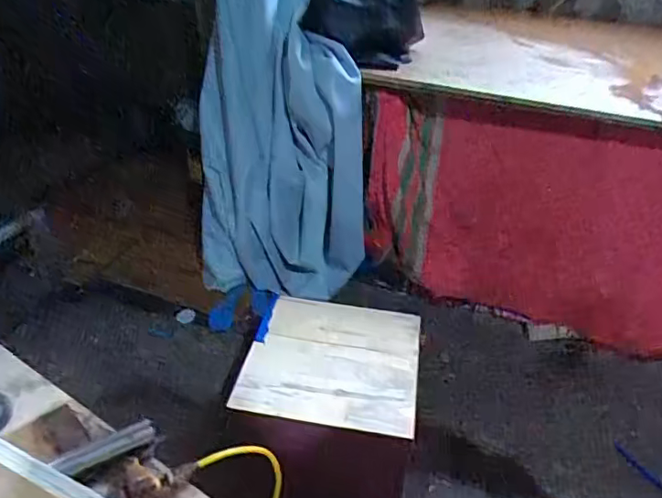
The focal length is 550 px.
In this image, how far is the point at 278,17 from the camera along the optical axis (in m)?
2.028

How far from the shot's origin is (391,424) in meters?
1.200

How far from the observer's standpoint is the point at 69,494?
0.391 meters

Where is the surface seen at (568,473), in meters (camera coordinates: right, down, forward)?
(0.657, 0.622, 1.524)

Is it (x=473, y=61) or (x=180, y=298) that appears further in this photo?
(x=180, y=298)

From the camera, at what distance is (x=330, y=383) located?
131.4 cm

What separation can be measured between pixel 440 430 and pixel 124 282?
1349 mm

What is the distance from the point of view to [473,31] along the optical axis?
2021 millimetres

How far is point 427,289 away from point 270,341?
0.954m

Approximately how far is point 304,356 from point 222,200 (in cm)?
92.6

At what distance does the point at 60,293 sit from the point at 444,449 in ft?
5.244

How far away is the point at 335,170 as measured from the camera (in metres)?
2.074

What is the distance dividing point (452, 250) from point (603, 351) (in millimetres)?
628

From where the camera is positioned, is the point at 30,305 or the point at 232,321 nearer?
the point at 232,321

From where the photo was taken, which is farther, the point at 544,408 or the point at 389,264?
the point at 389,264

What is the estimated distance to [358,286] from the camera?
7.286ft

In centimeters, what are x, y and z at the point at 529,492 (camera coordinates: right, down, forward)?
(53.7, 65.8, 148.6)

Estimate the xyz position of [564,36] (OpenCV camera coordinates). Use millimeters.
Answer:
(894, -814, 2106)

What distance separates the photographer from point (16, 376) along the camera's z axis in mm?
1016

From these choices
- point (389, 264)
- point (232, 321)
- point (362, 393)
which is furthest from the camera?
point (389, 264)

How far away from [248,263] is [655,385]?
1.533 meters

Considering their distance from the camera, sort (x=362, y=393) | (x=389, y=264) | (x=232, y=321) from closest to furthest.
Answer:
(x=362, y=393) → (x=232, y=321) → (x=389, y=264)

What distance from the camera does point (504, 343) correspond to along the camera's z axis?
195.8 centimetres
